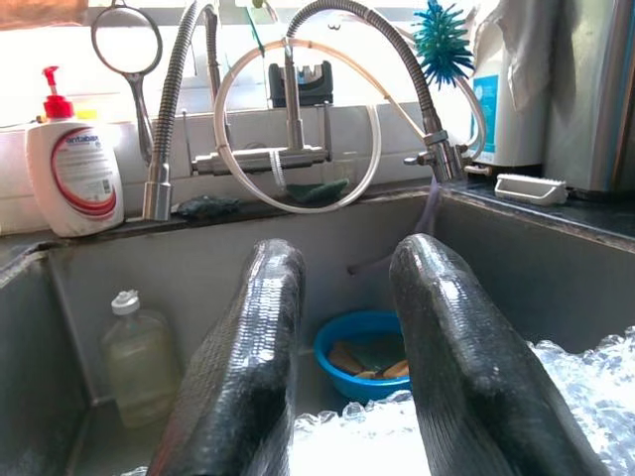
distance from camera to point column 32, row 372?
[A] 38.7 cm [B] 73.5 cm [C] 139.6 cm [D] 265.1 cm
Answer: [A] 38.7 cm
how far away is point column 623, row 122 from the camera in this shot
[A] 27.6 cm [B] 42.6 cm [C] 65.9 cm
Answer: [B] 42.6 cm
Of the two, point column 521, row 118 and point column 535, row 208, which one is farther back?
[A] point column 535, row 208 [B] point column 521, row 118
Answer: [B] point column 521, row 118
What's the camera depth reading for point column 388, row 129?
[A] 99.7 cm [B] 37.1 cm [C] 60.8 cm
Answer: [C] 60.8 cm
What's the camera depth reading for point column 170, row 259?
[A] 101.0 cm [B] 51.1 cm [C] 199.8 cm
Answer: [B] 51.1 cm
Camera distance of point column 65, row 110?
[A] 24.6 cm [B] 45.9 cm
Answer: [B] 45.9 cm
